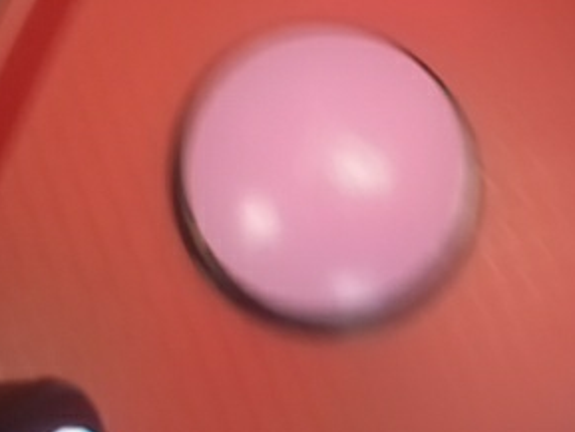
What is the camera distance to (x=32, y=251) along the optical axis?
21.0cm

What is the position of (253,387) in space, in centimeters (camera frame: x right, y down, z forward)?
(-1.1, 5.3, 20.8)

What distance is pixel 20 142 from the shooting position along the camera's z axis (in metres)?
0.21

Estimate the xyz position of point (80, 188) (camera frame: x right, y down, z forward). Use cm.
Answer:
(-6.4, -0.9, 20.9)

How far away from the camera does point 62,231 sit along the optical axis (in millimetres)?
210

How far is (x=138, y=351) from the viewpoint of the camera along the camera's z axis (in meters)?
0.21

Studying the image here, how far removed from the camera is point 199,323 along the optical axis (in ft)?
0.69

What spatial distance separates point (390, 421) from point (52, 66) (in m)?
0.15

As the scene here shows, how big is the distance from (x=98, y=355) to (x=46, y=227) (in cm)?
4.2

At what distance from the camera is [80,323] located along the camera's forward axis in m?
0.21

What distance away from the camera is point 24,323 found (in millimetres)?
210

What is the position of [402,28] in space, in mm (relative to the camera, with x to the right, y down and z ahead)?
(37, -61, 208)

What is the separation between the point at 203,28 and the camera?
209 millimetres

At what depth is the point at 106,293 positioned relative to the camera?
0.21m

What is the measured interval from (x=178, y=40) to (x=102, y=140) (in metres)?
0.04
